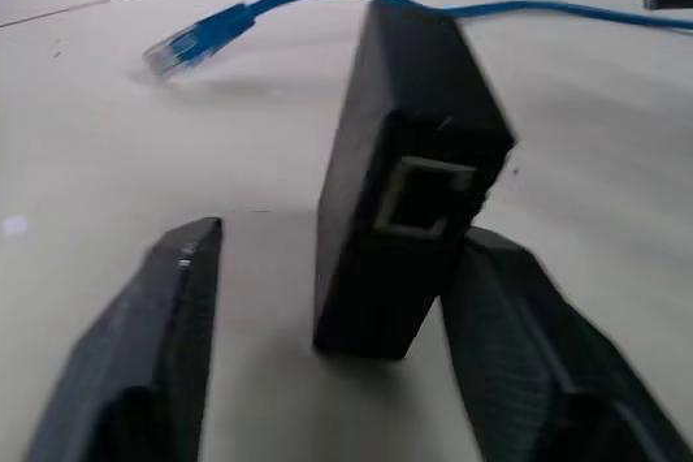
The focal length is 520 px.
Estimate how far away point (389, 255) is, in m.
0.085
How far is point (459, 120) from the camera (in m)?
0.073
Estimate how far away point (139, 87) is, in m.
0.175
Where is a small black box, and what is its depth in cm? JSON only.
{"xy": [423, 139], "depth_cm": 7.4}
